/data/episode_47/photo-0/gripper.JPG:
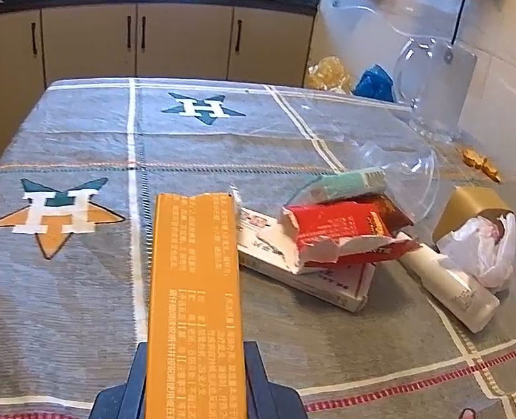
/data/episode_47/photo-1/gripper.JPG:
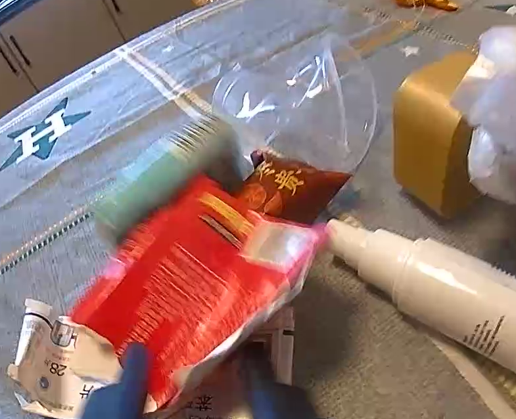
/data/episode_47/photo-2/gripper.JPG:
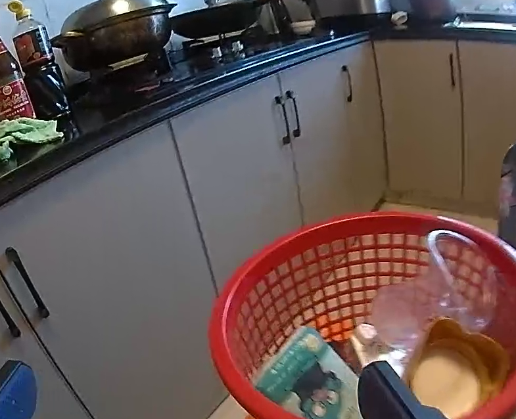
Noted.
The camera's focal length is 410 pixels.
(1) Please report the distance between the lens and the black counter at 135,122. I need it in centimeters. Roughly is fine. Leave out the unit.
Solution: 65
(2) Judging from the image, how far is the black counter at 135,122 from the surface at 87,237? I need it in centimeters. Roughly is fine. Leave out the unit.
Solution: 21
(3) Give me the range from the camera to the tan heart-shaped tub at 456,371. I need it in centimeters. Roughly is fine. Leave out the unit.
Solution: 23
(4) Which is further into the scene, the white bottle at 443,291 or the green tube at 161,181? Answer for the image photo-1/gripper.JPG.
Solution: green tube
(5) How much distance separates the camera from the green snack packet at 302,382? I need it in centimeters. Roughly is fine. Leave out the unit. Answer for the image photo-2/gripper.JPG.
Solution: 21
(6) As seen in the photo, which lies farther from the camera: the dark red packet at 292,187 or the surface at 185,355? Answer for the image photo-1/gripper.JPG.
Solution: dark red packet at 292,187
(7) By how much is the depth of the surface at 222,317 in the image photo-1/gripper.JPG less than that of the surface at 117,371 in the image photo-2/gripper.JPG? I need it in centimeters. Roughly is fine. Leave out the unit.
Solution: 56
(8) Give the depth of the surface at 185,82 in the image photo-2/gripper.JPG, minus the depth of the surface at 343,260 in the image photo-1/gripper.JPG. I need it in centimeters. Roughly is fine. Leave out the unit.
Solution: 63
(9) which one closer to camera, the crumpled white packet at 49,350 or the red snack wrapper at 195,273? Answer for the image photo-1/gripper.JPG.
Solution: red snack wrapper
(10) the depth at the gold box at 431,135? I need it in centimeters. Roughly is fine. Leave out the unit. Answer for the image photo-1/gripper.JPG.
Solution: 15
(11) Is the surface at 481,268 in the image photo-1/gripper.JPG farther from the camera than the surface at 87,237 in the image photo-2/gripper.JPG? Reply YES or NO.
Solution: NO.
